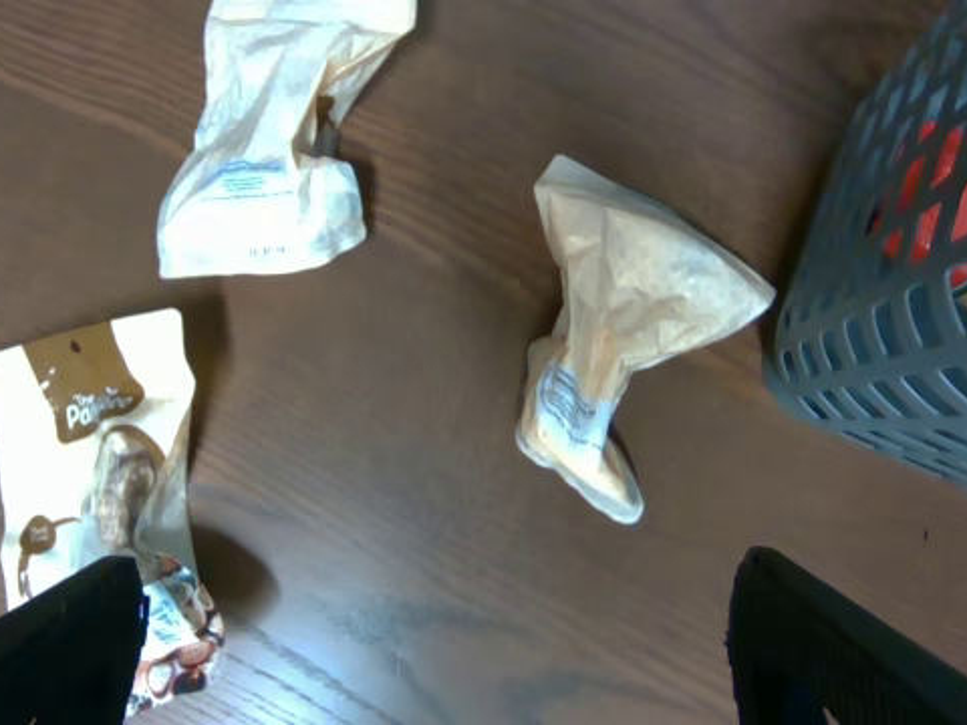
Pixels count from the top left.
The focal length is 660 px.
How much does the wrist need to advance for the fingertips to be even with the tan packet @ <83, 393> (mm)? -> Around 272mm.
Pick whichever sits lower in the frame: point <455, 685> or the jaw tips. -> Point <455, 685>.
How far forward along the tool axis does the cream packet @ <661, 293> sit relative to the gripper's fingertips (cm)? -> Around 28.4cm.
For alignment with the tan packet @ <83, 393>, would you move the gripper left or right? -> Left.
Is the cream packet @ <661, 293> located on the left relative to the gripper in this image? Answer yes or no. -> No.
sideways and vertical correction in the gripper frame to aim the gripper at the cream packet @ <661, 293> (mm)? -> 153mm right, 56mm down.
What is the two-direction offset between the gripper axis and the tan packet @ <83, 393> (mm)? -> 187mm left, 116mm down.
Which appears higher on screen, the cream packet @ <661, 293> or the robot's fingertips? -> The cream packet @ <661, 293>.
